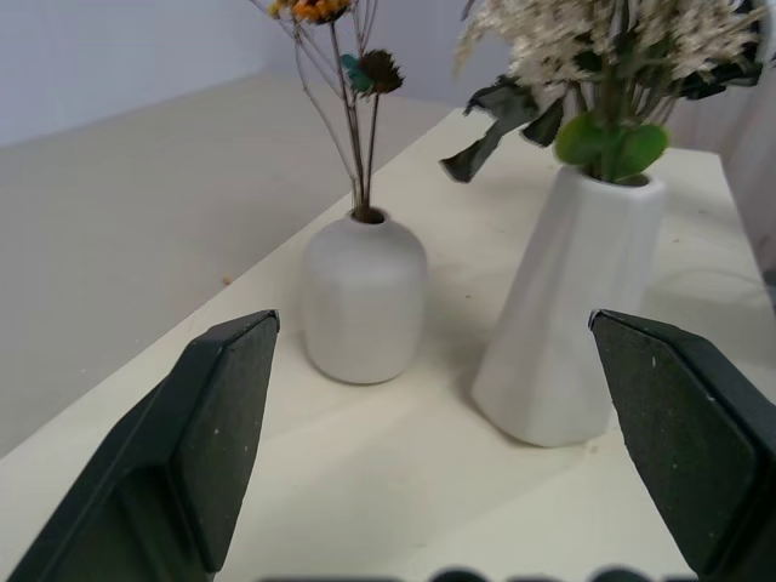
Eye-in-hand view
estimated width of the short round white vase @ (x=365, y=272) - 2.7in
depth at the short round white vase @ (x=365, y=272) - 9.7in
